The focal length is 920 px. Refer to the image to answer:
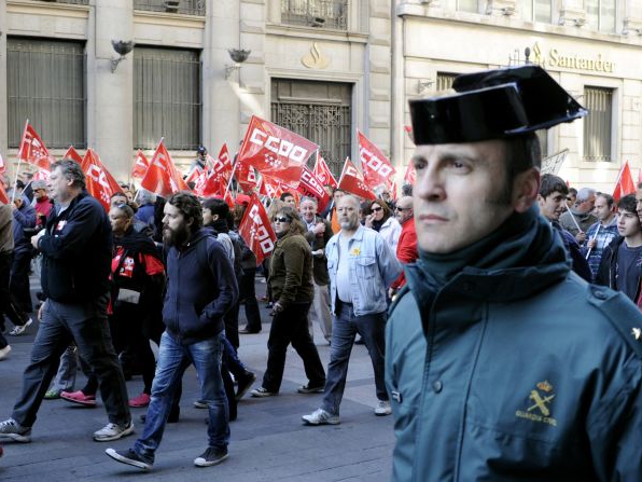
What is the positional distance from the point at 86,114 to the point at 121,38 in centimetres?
198

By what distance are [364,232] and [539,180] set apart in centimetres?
603

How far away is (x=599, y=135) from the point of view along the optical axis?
31.5 m

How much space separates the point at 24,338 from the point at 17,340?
160mm

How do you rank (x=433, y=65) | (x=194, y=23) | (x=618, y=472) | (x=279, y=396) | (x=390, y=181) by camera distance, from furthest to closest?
(x=433, y=65) > (x=194, y=23) > (x=390, y=181) > (x=279, y=396) > (x=618, y=472)

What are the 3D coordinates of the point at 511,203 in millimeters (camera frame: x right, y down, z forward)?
(386, -77, 1864)

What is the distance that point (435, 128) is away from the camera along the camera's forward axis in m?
1.89

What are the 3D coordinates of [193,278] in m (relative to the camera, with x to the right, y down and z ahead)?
(-0.91, 0.27, 6.56)

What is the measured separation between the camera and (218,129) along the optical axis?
2302 centimetres

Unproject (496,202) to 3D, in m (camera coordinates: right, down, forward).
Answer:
(0.35, -0.08, 1.85)

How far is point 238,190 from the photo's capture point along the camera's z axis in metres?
16.2

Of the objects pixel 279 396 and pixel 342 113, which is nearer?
pixel 279 396

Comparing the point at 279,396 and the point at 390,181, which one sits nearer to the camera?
the point at 279,396

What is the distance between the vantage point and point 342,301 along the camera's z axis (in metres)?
8.02

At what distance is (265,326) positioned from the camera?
43.2ft

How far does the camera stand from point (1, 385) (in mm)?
9019

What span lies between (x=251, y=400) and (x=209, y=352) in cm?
226

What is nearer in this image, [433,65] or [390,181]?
[390,181]

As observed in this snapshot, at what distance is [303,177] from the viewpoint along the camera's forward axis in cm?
1470

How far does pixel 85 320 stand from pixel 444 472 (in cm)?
546

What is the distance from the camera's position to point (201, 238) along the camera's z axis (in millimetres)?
6644

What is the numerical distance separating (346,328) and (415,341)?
5826 millimetres

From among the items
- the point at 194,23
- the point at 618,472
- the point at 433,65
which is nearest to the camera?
the point at 618,472
